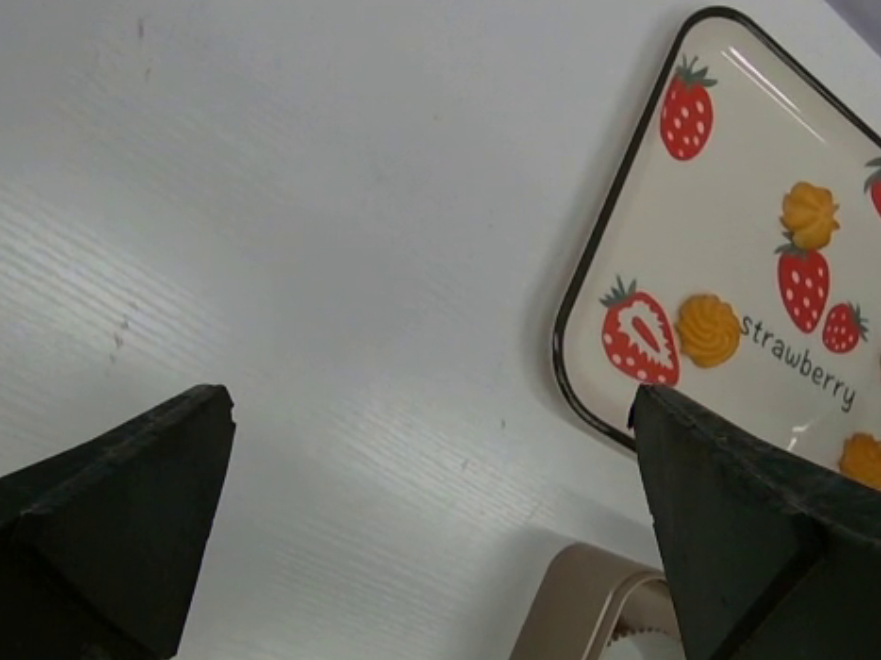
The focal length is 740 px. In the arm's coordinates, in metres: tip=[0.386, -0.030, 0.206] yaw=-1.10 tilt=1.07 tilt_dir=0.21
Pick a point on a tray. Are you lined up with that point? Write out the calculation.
Tray: pixel (766, 240)
Going straight down, the gripper lands at: (261, 405)
Error right in the image: about 0.299 m
Error up in the image: about 0.098 m
Image right, in the arm's axes = (cos(yaw), sin(yaw)) = (cos(-1.10), sin(-1.10)) = (0.454, -0.891)
Image up, in the arm's axes = (-sin(yaw), cos(yaw)) = (0.891, 0.454)
Move = error right * image right + error up * image up = 0.299 * (0.454, -0.891) + 0.098 * (0.891, 0.454) = (0.223, -0.222) m
Goal = tip + move = (0.386, -0.030) + (0.223, -0.222) = (0.609, -0.252) m
Length of the move = sqrt(0.223^2 + (-0.222)^2) = 0.315 m
Lined up (within 0.02 m)? 0.315 >= 0.02, so no
